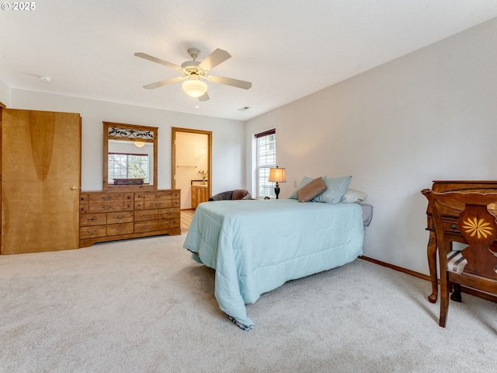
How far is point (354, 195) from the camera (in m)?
2.859
